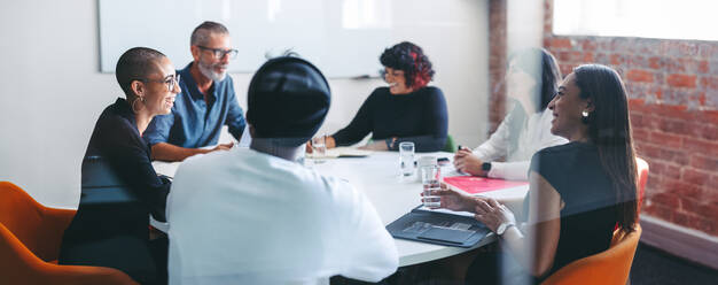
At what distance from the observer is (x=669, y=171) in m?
3.14

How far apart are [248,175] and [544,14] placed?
2.68m

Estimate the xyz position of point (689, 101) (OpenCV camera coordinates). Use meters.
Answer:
(1.55, -0.19, 2.95)

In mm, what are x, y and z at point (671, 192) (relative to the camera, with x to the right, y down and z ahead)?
(1570, 251, 3154)

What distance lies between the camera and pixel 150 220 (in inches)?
64.3

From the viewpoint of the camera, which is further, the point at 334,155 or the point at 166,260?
the point at 334,155

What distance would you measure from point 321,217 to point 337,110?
5.23ft

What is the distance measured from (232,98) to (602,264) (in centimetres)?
106

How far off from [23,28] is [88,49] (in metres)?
0.15

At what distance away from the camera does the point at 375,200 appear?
6.48ft

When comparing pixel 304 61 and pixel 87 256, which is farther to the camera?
pixel 87 256

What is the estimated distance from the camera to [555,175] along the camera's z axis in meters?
1.52

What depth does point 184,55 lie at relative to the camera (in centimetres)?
166

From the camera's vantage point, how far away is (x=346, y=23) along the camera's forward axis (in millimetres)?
2598

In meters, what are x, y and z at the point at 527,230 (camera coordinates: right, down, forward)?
(0.44, 0.23, 1.63)

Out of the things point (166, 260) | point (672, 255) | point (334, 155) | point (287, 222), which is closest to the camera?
point (287, 222)

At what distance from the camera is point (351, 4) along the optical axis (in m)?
2.51

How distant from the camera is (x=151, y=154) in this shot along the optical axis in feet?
5.29

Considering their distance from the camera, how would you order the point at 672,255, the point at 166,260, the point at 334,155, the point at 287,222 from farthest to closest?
the point at 672,255 → the point at 334,155 → the point at 166,260 → the point at 287,222

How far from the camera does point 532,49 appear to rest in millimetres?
2637

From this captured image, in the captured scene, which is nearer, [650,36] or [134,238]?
[134,238]

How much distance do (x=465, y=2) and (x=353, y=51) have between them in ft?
2.61

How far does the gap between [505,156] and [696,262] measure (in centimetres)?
120
